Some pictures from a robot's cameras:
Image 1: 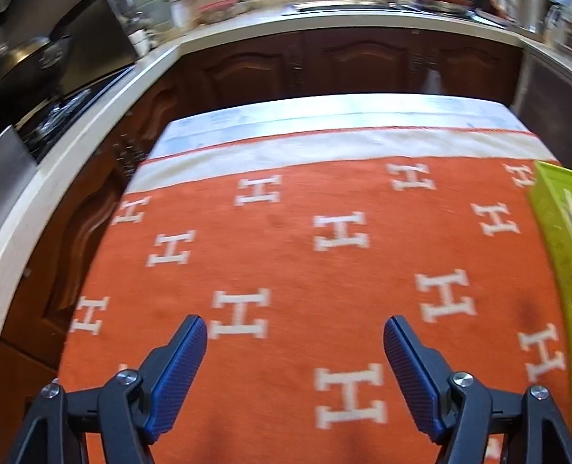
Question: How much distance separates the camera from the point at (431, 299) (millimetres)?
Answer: 211 mm.

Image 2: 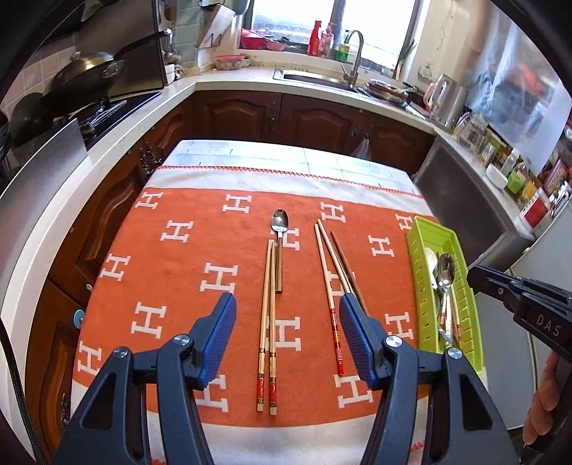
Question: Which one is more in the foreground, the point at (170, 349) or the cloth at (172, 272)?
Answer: The point at (170, 349).

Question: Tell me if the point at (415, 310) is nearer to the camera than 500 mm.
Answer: Yes.

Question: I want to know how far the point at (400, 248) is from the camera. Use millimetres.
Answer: 372 mm.

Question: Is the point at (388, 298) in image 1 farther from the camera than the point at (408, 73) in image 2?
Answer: No.

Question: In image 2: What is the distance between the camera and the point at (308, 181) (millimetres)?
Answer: 445 mm.

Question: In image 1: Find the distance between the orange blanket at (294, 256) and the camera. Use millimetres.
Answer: 259 mm.

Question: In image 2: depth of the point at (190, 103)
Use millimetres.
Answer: 667 mm.

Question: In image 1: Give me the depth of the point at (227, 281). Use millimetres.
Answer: 252 mm.

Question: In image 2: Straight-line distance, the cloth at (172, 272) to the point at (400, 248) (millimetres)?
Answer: 388 mm.

